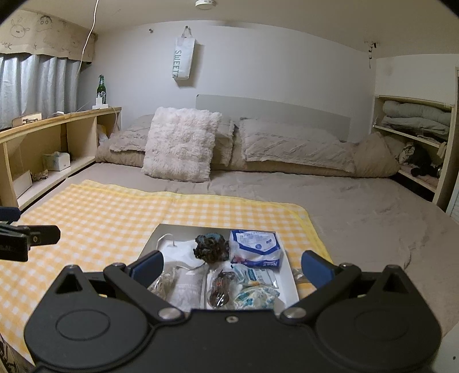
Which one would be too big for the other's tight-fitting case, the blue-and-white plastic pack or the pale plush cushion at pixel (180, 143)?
The pale plush cushion
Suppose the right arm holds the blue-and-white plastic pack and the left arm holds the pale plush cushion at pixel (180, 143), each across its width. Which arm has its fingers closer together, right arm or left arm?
Right arm
